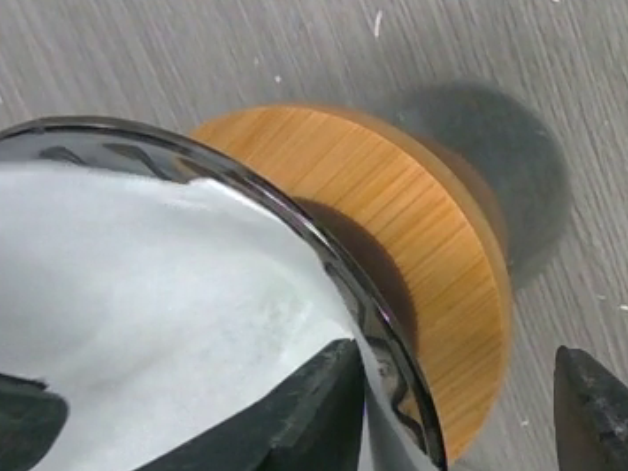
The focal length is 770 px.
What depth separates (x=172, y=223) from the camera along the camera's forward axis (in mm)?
145

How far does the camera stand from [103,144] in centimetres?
13.9

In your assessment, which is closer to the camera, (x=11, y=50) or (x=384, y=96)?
(x=384, y=96)

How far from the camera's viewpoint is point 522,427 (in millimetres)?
325

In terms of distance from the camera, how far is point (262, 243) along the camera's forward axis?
0.478 ft

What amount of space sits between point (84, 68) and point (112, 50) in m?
0.018

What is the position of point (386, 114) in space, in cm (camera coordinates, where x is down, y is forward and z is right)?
(-4.9, 31.4, 3.1)

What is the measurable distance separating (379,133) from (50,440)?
3.36 inches

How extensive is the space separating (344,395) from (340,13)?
220 mm

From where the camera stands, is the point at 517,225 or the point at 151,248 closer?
the point at 151,248

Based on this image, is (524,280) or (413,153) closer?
(413,153)

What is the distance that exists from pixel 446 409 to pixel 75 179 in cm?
9.5

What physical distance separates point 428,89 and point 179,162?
183 millimetres

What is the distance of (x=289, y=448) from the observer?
9.2 cm

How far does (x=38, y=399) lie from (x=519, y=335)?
0.222m

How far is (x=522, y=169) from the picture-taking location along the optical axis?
294 millimetres

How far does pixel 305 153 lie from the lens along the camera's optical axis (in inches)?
6.71

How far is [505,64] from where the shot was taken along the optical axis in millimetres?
286

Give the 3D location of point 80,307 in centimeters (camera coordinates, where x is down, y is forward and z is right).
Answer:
(1.3, 15.1, -4.2)

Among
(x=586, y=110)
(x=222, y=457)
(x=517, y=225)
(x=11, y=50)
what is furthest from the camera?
(x=11, y=50)

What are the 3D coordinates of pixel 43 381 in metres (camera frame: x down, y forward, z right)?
(0.025, 0.141, -0.045)

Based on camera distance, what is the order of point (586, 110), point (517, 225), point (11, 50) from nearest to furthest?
1. point (586, 110)
2. point (517, 225)
3. point (11, 50)

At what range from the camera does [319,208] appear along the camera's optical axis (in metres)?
0.172
